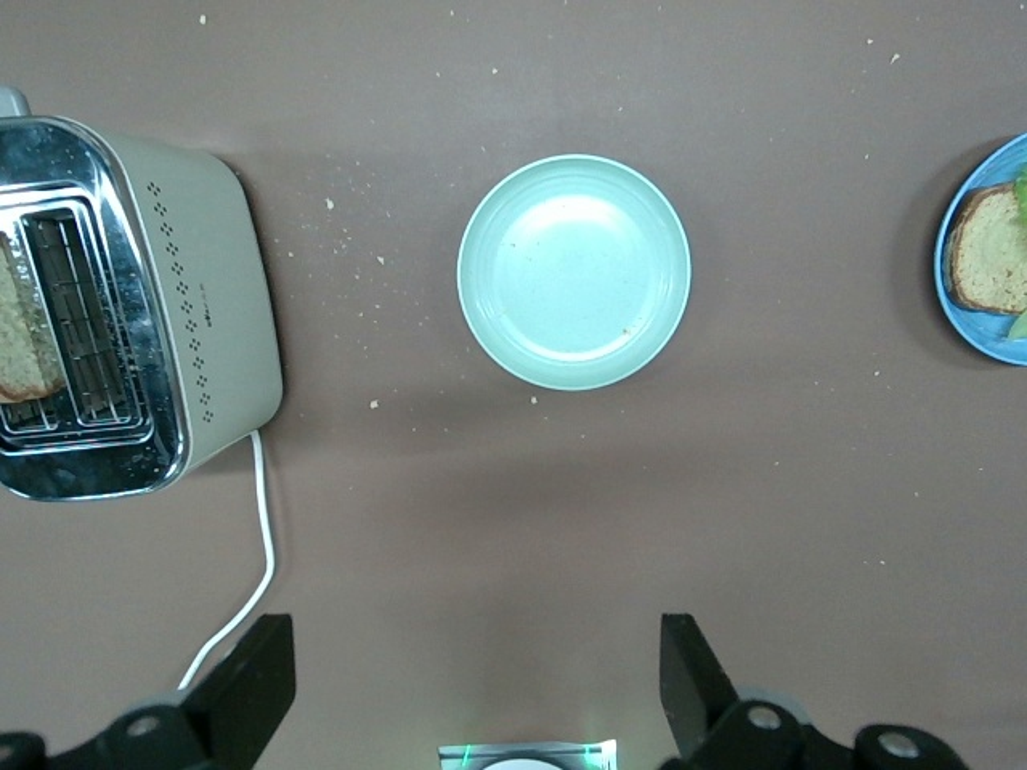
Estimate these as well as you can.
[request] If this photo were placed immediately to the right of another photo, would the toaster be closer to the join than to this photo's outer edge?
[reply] yes
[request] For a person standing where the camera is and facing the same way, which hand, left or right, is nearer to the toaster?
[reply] left
